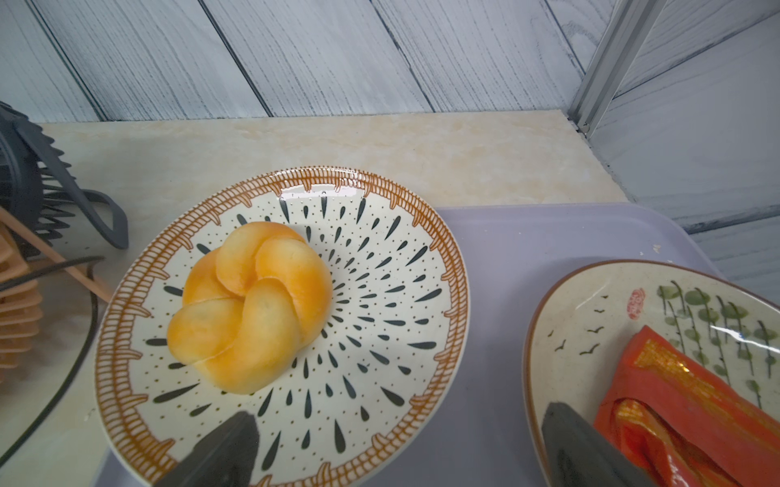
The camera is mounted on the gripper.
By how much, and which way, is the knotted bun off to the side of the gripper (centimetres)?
left 7.2
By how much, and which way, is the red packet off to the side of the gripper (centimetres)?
right 13.9
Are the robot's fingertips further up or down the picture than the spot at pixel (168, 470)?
up
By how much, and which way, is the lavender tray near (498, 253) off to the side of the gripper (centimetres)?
right 8.7
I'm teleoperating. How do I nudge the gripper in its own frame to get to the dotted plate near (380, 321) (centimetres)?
left 0.5; down 2.1; forward 7.6
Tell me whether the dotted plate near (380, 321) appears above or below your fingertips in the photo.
above
